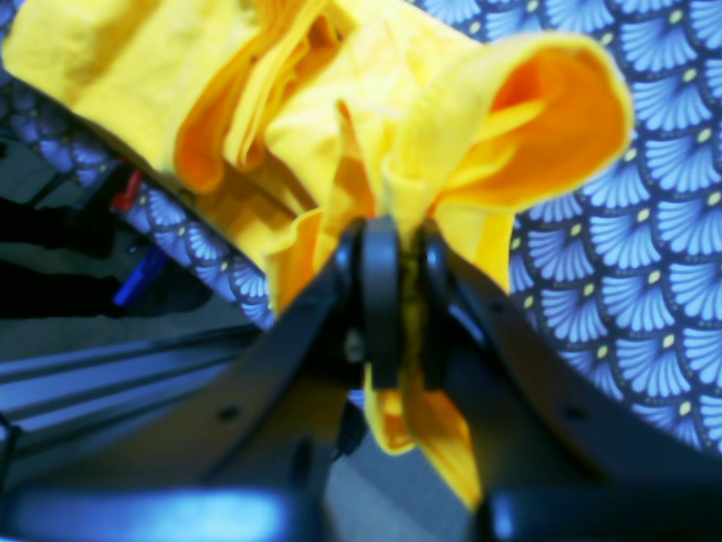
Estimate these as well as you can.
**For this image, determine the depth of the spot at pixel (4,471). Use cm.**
From the lens, the spot at pixel (4,471) is about 22.1 cm away.

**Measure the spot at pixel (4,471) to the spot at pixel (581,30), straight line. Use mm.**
The estimated distance from the spot at pixel (581,30) to the spot at pixel (4,471) is 353 mm.

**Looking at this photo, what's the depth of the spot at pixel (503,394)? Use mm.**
The distance from the camera to the spot at pixel (503,394) is 66 mm.

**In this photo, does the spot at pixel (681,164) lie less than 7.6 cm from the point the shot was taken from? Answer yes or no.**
no

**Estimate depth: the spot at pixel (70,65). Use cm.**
Along the camera's viewing axis, the spot at pixel (70,65) is 25.2 cm out.

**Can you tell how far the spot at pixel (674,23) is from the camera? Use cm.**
The distance between the lens and the spot at pixel (674,23) is 16.8 cm.

